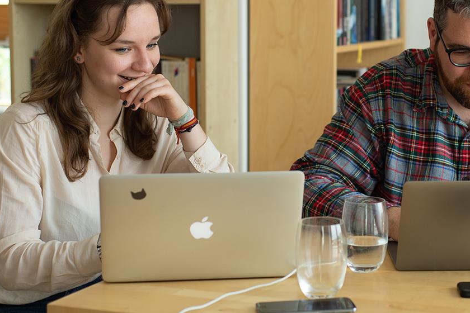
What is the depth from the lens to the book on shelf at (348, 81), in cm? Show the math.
Edge pixels: (367, 68), (336, 105)
Real size across the line of sight ~ 20.6 cm
Apparent size = sqrt((367 - 336)**2 + (105 - 68)**2) = 48 px
Focal length ~ 760 px
Distance = focal length * real size / apparent size = 760 * 20.6 / 48 = 326.2 cm
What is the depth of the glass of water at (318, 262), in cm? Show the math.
Edge pixels: (321, 216), (321, 298)
Real size across the line of sight ~ 11.8 cm
Apparent size = 298 - 216 = 82 px
Distance = focal length * real size / apparent size = 760 * 11.8 / 82 = 109.4 cm
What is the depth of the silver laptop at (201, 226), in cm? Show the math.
Edge pixels: (101, 226), (300, 221)
Real size across the line of sight ~ 30.8 cm
Apparent size = sqrt((300 - 101)**2 + (226 - 221)**2) = 199 px
Distance = focal length * real size / apparent size = 760 * 30.8 / 199 = 117.6 cm
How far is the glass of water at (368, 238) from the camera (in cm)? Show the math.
Edge pixels: (363, 195), (367, 272)
Real size across the line of sight ~ 12.7 cm
Apparent size = sqrt((367 - 363)**2 + (272 - 195)**2) = 77 px
Distance = focal length * real size / apparent size = 760 * 12.7 / 77 = 125.4 cm
